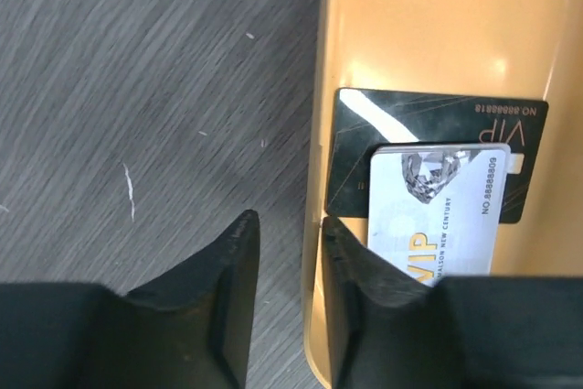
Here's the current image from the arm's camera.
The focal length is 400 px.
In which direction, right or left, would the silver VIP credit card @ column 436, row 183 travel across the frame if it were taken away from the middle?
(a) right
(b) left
(a) right
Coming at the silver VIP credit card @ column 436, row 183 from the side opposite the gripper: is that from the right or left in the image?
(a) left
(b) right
(b) right
